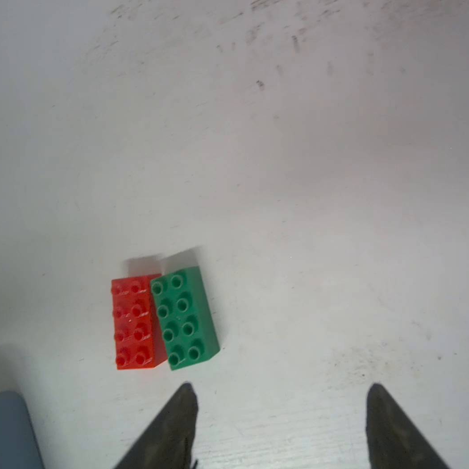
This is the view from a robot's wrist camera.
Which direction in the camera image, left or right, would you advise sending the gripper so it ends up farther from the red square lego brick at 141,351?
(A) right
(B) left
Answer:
A
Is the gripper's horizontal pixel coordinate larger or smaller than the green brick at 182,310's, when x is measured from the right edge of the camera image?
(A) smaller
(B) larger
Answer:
A
